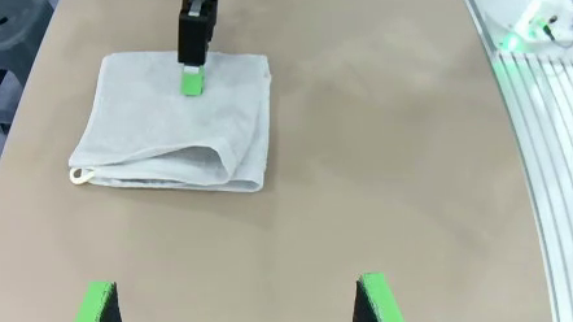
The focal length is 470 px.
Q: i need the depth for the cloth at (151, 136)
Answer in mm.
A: 501 mm.
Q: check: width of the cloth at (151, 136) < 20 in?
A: Yes.
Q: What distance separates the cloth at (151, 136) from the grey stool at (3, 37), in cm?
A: 102.3 cm.
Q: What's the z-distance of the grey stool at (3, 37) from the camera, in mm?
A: 1247 mm.
